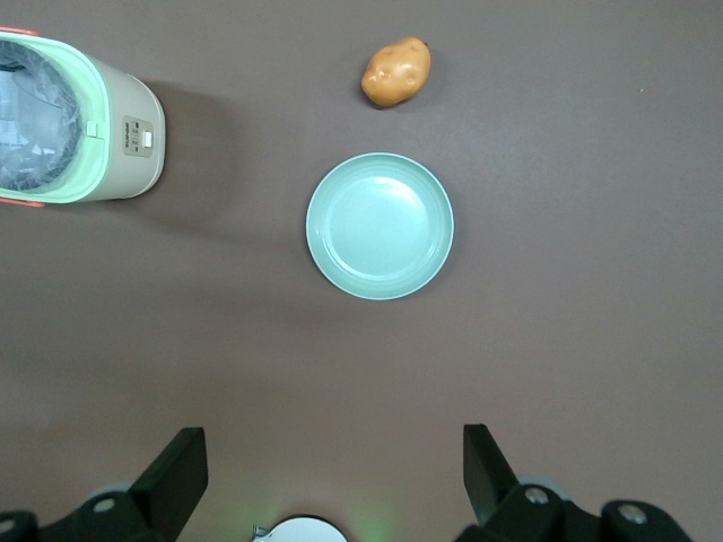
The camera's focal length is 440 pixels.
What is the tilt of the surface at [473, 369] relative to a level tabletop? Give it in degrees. 0
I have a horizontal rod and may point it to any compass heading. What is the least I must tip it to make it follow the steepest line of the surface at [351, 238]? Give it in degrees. 1
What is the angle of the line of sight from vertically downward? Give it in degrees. 11
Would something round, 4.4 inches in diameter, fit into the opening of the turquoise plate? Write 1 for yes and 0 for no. 1
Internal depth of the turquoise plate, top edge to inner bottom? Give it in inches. 0.6
